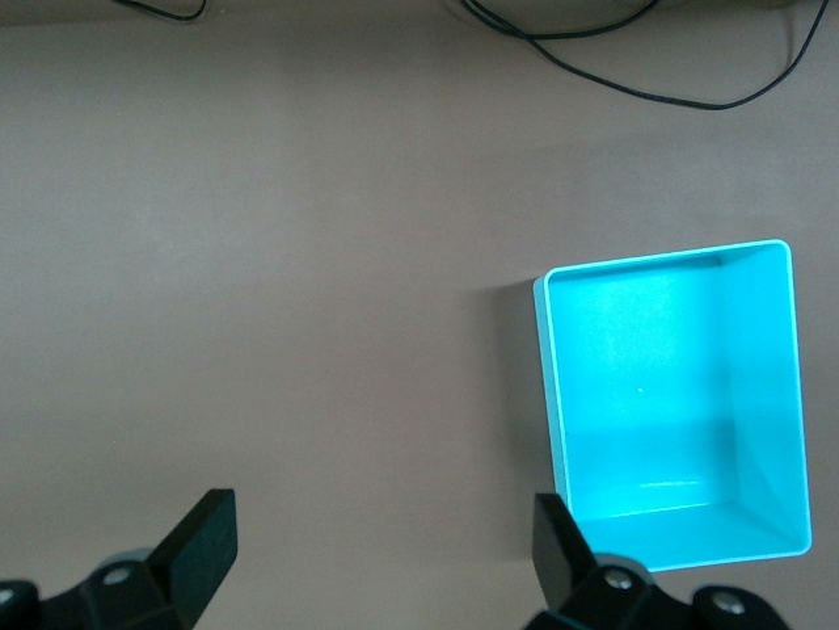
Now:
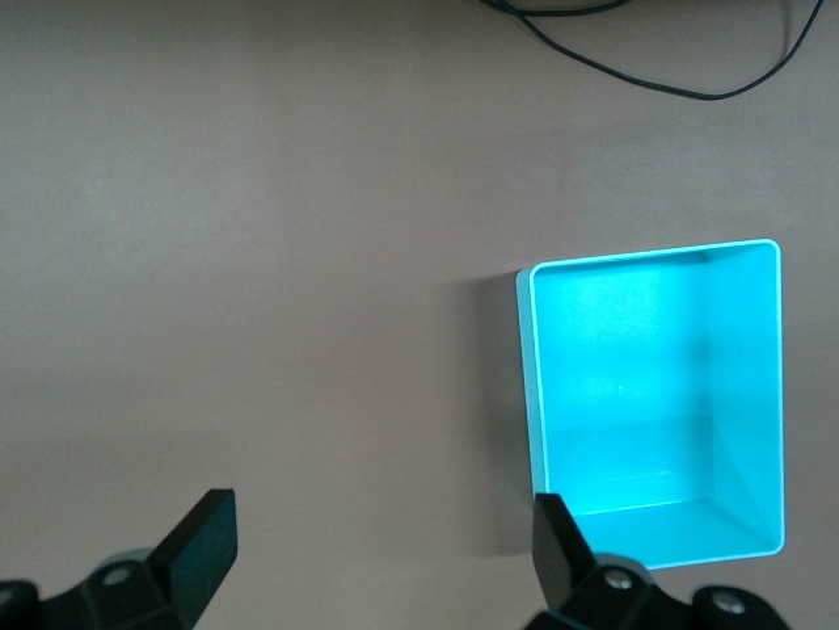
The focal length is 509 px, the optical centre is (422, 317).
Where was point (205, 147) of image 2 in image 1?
[240, 172]
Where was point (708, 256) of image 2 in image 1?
[722, 259]
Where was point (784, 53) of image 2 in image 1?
[789, 62]
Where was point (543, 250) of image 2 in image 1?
[559, 257]
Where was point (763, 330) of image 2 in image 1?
[779, 328]
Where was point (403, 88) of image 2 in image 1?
[421, 111]
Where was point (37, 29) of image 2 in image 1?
[95, 74]
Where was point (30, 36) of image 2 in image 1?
[89, 80]
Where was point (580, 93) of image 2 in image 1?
[589, 109]
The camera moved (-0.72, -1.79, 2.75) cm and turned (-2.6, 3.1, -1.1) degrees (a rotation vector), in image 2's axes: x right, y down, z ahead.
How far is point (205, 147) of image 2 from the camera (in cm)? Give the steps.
Same point in image 1: (240, 172)
Lens distortion: small
Without the rotation = (240, 172) rotated by (2.6, -3.1, 1.1) degrees = (209, 139)
Disparity in y = 139 - 147 = -8 px, too small to triangulate
Depth by eye ~ 53.7 cm
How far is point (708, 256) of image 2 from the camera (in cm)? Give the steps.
Same point in image 1: (722, 259)
Lens distortion: small
Without the rotation = (722, 259) rotated by (2.6, -3.1, 1.1) degrees = (689, 243)
Disparity in x = 689 - 708 = -19 px
Pixels from centre = 689 - 422 = 267 px
Depth = (focal length * move right - pixels from centre * move ahead) / disparity = (509 * (-0.72) - 267 * 2.75) / (-19) = (-366.48 - 734.25) / (-19) = -1100.73 / (-19) = 57.9 cm
